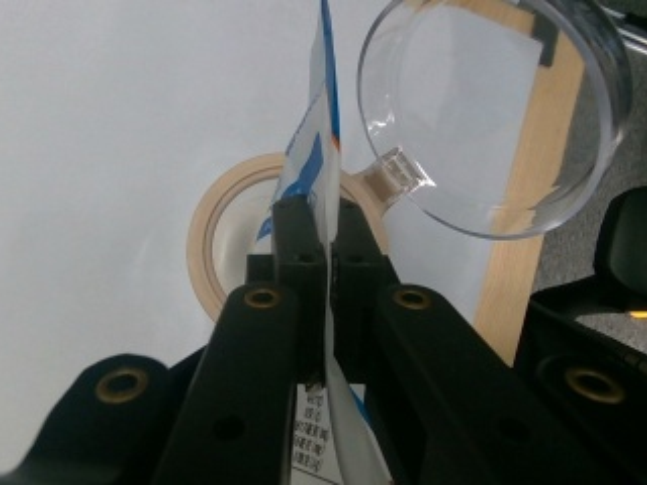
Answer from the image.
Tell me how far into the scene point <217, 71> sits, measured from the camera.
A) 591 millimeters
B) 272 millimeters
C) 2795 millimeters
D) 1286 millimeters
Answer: B
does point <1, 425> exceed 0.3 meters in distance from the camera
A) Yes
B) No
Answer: B
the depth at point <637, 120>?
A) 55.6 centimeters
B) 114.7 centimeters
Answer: B
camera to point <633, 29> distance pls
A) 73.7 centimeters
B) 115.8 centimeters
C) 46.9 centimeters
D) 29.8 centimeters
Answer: B
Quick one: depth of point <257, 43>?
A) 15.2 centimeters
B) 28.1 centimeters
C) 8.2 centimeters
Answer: B
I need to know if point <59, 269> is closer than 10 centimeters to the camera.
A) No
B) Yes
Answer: A
